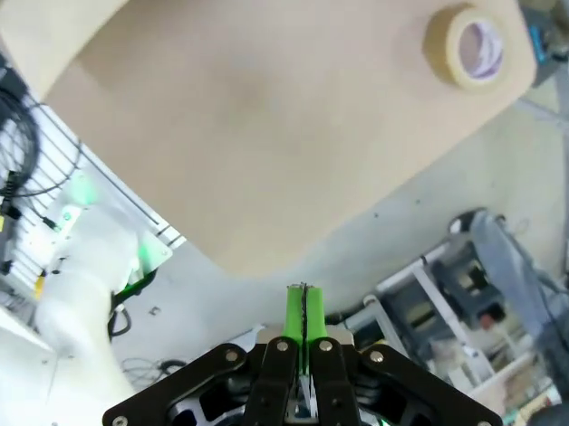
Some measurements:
| less depth (pixel <350, 177> vs pixel <80, 371>) | pixel <80, 371> |
| lens-to-tape roll at <474, 46> distance (centimetres) | 33.7 |
| nearer of pixel <374, 250> and pixel <237, 191> | pixel <237, 191> |
| extra camera distance pixel <448, 157> compared to pixel <178, 226> (centimetres) | 108.2 |
